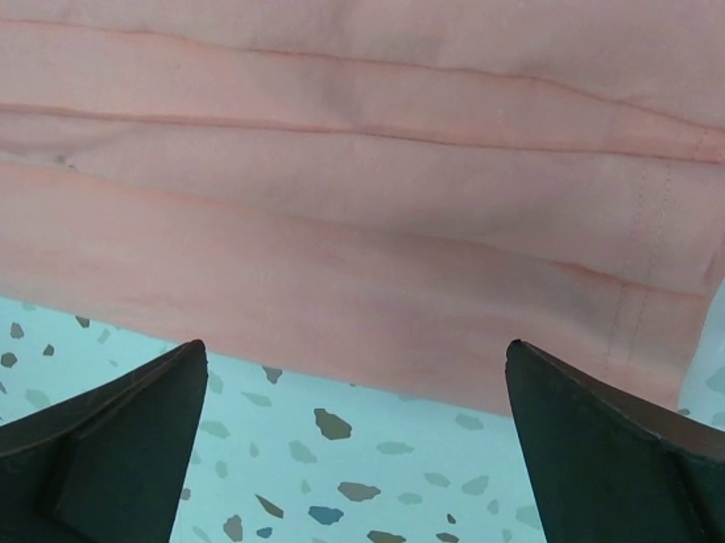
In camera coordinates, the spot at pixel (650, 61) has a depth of 155 millimeters.
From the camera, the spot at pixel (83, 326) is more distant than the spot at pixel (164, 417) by 139 millimeters.
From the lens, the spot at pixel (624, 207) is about 170 millimeters away.
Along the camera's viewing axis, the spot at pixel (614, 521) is 85 millimeters out.
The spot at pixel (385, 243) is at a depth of 197 millimeters.
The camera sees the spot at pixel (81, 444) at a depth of 81 millimeters.
